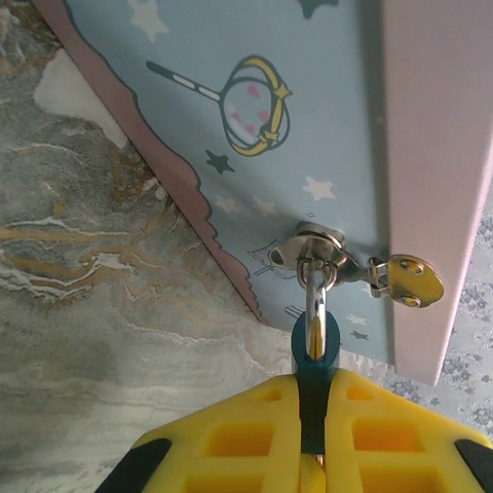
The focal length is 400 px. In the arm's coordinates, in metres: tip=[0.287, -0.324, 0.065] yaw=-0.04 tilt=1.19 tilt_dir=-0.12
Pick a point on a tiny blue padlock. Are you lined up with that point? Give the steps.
Tiny blue padlock: pixel (313, 348)
Going straight down, the gripper lands at: (144, 342)
Gap right in the picture ≈ 0.000 m
Gap up in the picture ≈ 0.015 m
Picture right, in the arm's axes = (cos(yaw), sin(yaw)) = (cos(-0.04), sin(-0.04)) = (0.999, -0.040)
Picture up, in the arm's axes = (-sin(yaw), cos(yaw)) = (0.040, 0.999)
Move = gap right · picture right + gap up · picture up = 0.000 · (0.999, -0.040) + 0.015 · (0.040, 0.999) = (0.001, 0.015) m
New position = tip + move = (0.287, -0.324) + (0.001, 0.015) = (0.288, -0.309) m
Length of the move = √(0.001² + 0.015²) = 0.015 m
Lined up (within 0.02 m)? 0.015 < 0.02, so yes
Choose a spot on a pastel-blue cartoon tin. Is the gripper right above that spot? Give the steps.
Pastel-blue cartoon tin: pixel (280, 123)
Going straight down, the gripper lands at: (144, 342)
Gap right in the picture ≈ 0.002 m
Gap up in the picture ≈ 0.061 m
Picture right, in the arm's axes = (cos(yaw), sin(yaw)) = (cos(-0.04), sin(-0.04)) = (0.999, -0.040)
Picture up, in the arm's axes = (-sin(yaw), cos(yaw)) = (0.040, 0.999)
Move = gap right · picture right + gap up · picture up = 0.002 · (0.999, -0.040) + 0.061 · (0.040, 0.999) = (0.004, 0.061) m
New position = tip + move = (0.287, -0.324) + (0.004, 0.061) = (0.291, -0.263) m
Length of the move = √(0.004² + 0.061²) = 0.061 m
Lined up (within 0.02 m)? 0.061 ≥ 0.02, so no
